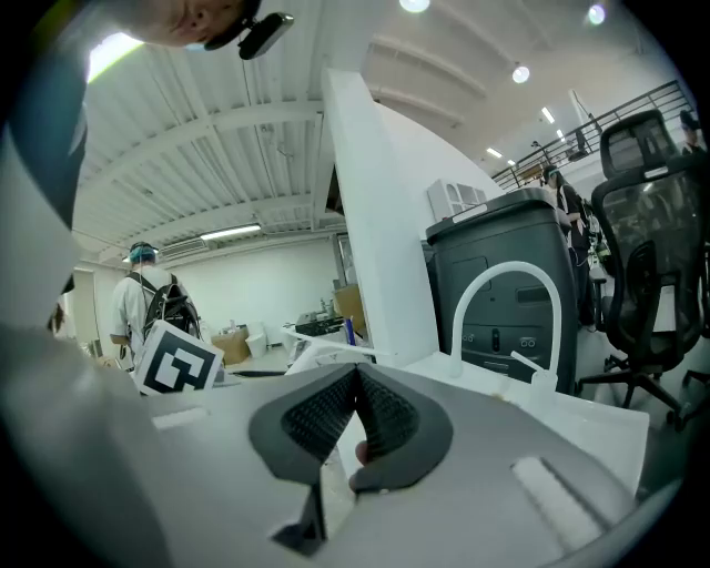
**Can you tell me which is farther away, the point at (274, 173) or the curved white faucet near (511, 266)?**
The point at (274, 173).

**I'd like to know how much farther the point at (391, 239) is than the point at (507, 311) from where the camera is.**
About 0.20 m.

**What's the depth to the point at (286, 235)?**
About 3.91 m.

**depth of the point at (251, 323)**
About 3.66 m.

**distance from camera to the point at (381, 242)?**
About 0.62 m.

